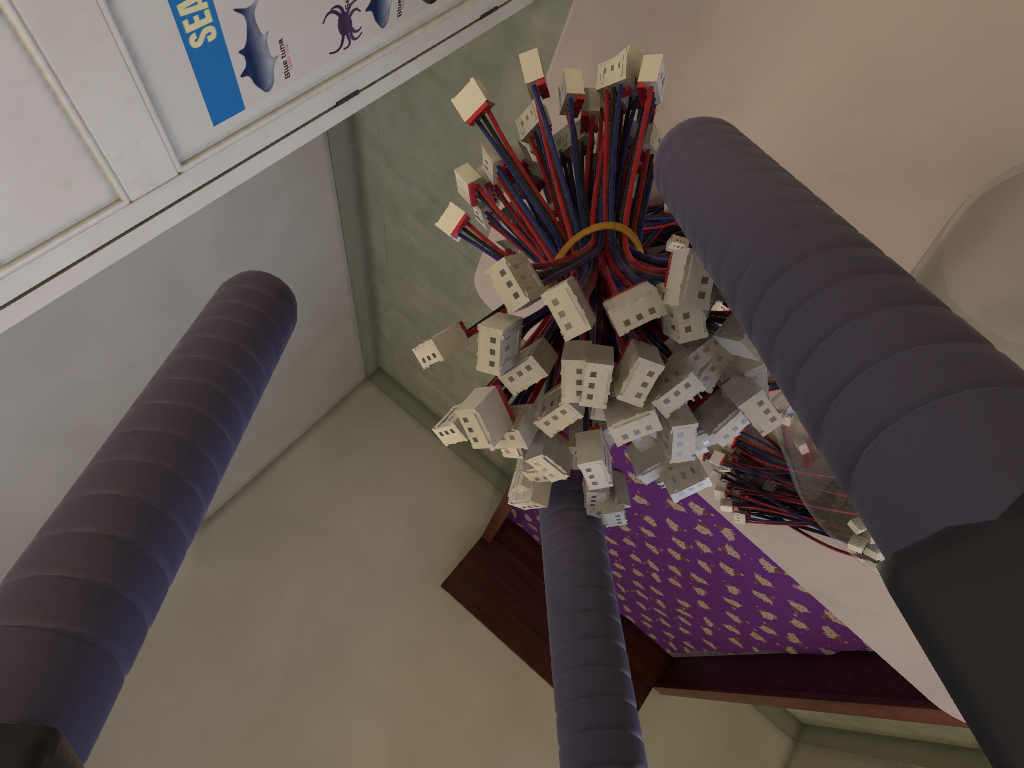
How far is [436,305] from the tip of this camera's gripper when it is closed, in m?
1.978

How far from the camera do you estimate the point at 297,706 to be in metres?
2.292

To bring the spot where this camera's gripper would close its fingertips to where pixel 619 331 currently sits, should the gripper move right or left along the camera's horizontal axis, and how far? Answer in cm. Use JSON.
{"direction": "right", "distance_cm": 2.2}

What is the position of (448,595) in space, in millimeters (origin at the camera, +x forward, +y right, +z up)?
(2554, -278, -925)

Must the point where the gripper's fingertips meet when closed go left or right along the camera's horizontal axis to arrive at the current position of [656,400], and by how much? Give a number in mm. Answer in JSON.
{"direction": "right", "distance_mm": 30}

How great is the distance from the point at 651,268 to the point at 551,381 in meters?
0.045

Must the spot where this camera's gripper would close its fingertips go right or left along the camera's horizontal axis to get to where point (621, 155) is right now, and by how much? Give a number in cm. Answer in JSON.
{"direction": "right", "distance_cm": 3.5}

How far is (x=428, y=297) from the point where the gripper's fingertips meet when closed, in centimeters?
198.4

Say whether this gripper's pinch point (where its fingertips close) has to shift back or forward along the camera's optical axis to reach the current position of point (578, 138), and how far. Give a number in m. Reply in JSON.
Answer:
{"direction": "forward", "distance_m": 0.049}

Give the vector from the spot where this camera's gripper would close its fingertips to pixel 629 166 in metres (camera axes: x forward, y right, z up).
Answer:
(0.041, 0.038, 0.054)

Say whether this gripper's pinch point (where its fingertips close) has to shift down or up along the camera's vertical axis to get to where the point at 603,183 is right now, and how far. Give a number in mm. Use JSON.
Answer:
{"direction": "up", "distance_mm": 45}

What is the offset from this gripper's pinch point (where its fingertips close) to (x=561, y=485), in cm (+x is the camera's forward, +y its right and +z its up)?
(1.9, 1.5, -4.1)

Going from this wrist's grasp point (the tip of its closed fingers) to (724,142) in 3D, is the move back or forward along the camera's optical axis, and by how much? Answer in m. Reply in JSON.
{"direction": "back", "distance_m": 0.048}

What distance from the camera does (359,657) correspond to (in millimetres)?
2398

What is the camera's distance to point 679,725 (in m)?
2.472

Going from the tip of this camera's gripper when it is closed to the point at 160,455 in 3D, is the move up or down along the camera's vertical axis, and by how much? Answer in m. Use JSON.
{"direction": "down", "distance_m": 0.023}

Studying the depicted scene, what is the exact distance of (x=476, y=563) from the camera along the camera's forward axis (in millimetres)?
2524

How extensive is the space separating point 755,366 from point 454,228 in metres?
0.120

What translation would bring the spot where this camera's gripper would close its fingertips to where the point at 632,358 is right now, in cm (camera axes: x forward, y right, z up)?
(-2.7, 2.5, -0.9)

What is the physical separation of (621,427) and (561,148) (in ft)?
0.397
